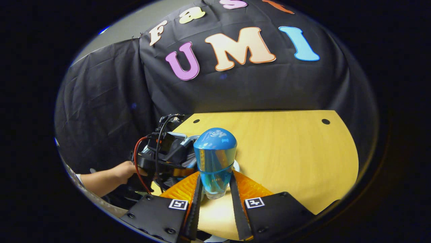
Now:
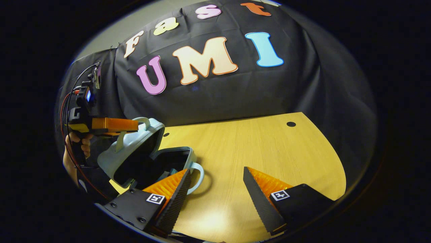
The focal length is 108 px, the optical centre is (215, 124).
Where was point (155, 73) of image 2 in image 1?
[187, 59]
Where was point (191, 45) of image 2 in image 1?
[223, 32]
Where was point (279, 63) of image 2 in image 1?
[316, 59]
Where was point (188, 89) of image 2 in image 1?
[223, 76]
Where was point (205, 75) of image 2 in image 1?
[242, 62]
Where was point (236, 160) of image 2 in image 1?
[273, 153]
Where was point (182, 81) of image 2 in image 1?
[217, 67]
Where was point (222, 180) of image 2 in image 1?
[258, 174]
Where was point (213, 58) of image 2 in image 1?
[249, 46]
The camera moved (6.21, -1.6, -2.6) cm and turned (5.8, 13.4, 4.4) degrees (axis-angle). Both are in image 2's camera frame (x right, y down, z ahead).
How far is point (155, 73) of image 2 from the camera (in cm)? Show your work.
Match in image 1: (187, 59)
Lens distortion: too large to triangulate
Depth by eye ≈ 64.4 cm
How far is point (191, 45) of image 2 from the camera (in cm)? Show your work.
Match in image 1: (223, 32)
Lens distortion: too large to triangulate
Depth by eye ≈ 53.1 cm
